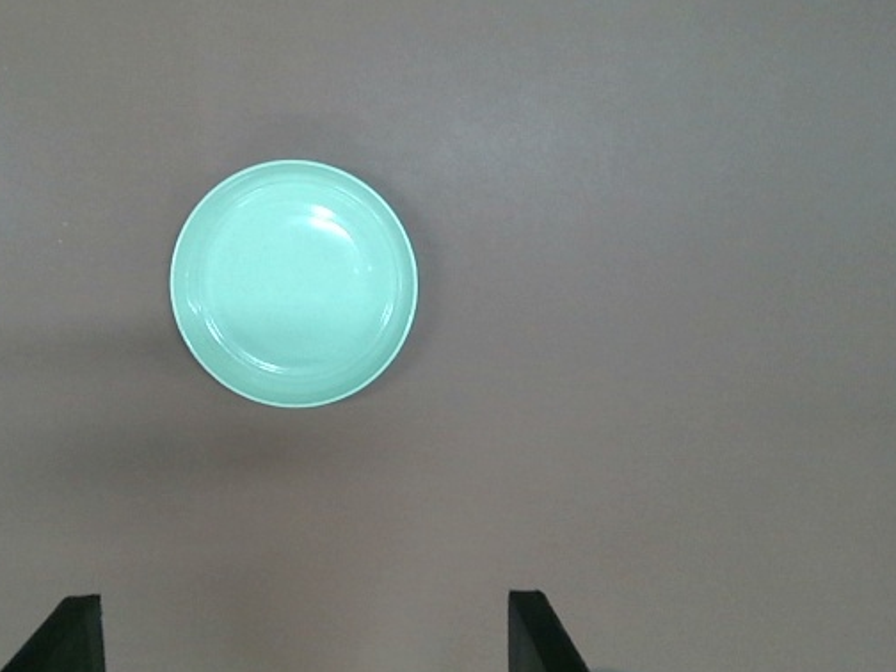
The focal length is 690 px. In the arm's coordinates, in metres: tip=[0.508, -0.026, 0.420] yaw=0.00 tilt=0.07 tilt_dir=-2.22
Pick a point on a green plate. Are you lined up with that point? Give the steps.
Green plate: at (294, 281)
Going straight down, the gripper lands at: (354, 340)
Error right in the image ≈ -0.049 m
Error up in the image ≈ 0.049 m
Image right, in the arm's axes = (cos(yaw), sin(yaw)) = (cos(0.00), sin(0.00)) = (1.000, 0.000)
Image up, in the arm's axes = (-sin(yaw), cos(yaw)) = (0.000, 1.000)
Move = error right × image right + error up × image up = -0.049 × (1.000, 0.000) + 0.049 × (0.000, 1.000) = (-0.049, 0.049) m
Goal = tip + move = (0.508, -0.026) + (-0.049, 0.049) = (0.459, 0.023) m
Distance to move = √((-0.049)² + 0.049²) = 0.069 m
Lined up (within 0.02 m)? 0.069 ≥ 0.02, so no
